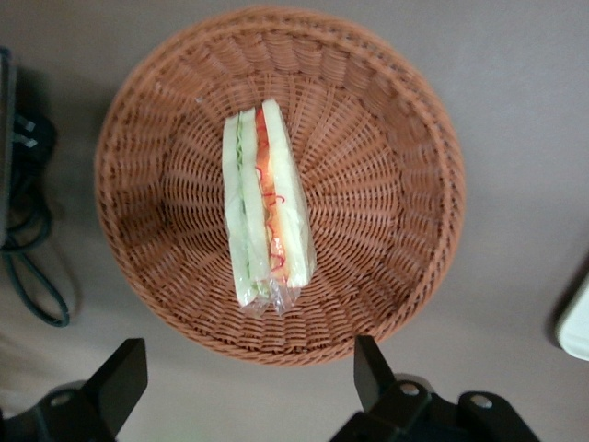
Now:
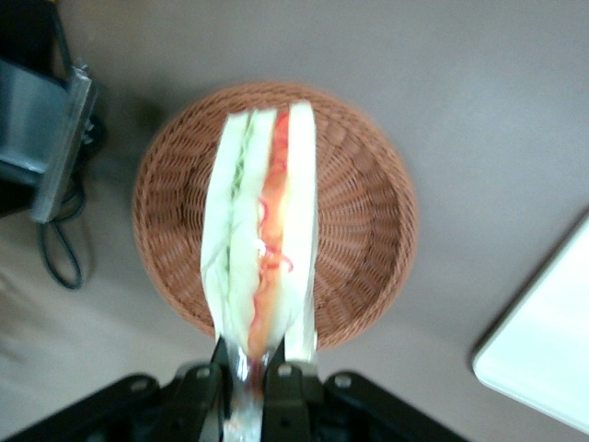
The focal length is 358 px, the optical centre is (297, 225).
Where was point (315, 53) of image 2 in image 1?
out of view
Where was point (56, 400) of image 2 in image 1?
out of view
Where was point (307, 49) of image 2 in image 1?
out of view
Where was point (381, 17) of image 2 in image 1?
out of view
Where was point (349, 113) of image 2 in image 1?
[346, 30]
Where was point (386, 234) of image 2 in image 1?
[422, 188]
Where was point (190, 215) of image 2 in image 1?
[175, 212]
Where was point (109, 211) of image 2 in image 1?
[82, 226]
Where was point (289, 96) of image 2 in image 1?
[261, 24]
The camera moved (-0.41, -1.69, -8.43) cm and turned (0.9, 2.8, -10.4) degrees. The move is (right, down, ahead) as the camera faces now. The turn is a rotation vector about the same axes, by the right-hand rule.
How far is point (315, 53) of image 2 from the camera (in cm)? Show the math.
Same point in image 1: out of view, so can't triangulate
Depth: about 35.9 cm
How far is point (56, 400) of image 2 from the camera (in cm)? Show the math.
Same point in image 1: out of view, so can't triangulate
Depth: about 54.8 cm
